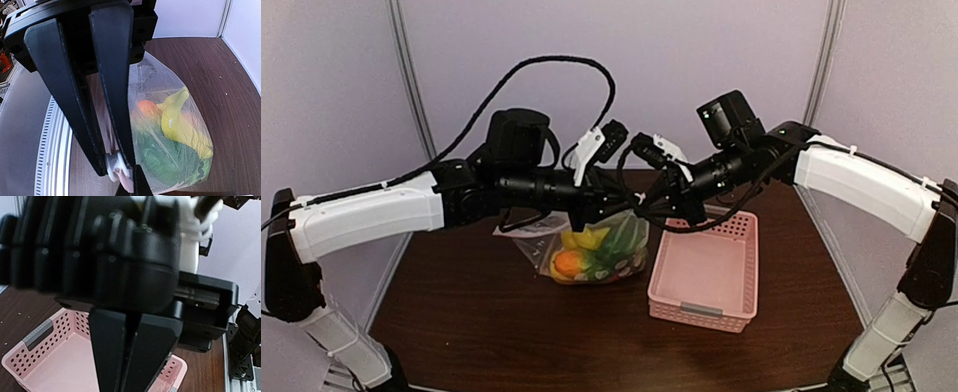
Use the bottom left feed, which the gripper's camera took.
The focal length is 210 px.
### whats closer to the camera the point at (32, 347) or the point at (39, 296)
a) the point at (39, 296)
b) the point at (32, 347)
b) the point at (32, 347)

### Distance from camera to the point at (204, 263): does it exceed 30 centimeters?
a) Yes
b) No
a) Yes

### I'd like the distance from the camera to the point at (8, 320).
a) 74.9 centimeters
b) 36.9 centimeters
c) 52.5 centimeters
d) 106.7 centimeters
c) 52.5 centimeters

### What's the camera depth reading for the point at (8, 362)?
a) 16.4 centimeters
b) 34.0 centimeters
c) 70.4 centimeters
b) 34.0 centimeters

